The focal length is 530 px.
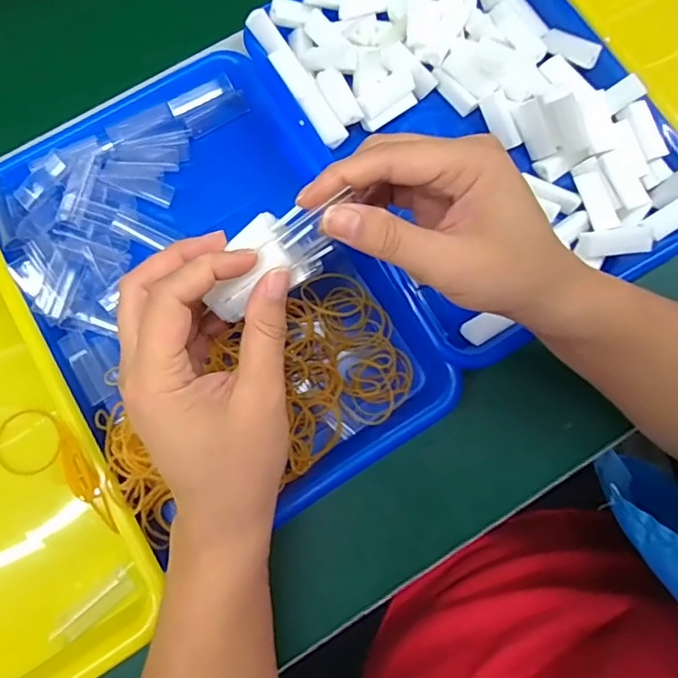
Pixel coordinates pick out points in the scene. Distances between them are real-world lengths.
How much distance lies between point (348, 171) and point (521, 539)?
0.339 metres

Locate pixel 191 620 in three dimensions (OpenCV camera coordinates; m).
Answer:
(-0.079, 0.142, 0.290)

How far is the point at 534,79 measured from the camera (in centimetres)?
41.6

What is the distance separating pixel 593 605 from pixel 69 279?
15.76 inches

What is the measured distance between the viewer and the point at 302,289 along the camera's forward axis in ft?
1.301

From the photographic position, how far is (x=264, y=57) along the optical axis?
39.3 centimetres

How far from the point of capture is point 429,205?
0.318m

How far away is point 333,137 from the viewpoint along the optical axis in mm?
390

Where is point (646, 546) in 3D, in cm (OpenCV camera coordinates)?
(17.4, 11.5, 34.3)

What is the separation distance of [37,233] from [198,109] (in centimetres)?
15.7

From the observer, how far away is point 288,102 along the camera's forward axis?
1.290ft

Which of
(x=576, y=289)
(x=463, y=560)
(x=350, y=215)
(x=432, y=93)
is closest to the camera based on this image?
(x=350, y=215)

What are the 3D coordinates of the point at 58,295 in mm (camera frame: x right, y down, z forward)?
(-206, -34, 367)

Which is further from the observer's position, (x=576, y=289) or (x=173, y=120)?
(x=173, y=120)

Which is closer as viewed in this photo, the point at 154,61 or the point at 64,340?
the point at 64,340

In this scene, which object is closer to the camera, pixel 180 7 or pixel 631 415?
pixel 631 415

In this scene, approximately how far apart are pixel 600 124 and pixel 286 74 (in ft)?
0.796

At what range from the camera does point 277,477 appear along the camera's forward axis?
280mm

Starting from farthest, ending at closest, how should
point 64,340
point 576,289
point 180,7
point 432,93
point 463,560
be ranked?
1. point 180,7
2. point 463,560
3. point 432,93
4. point 64,340
5. point 576,289

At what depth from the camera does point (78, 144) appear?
37.2cm

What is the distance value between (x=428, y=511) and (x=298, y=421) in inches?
4.42

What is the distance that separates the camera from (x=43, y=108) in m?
0.547

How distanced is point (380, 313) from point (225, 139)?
188 millimetres
